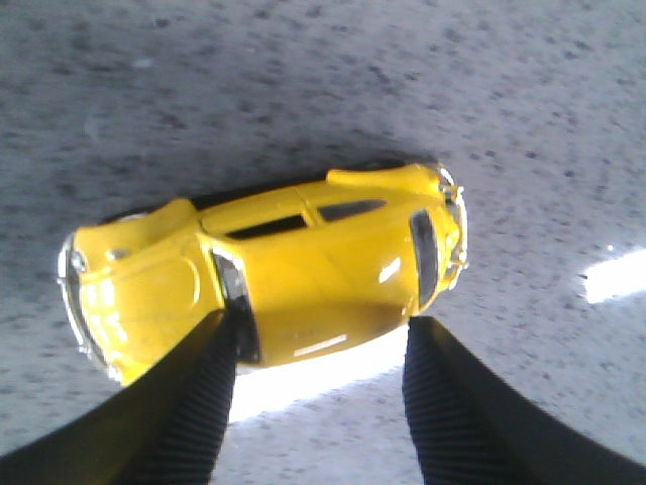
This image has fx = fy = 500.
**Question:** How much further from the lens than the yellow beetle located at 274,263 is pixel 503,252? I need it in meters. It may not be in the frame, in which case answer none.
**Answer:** I'd say 0.045 metres.

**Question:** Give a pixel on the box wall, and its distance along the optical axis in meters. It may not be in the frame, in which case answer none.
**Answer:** none

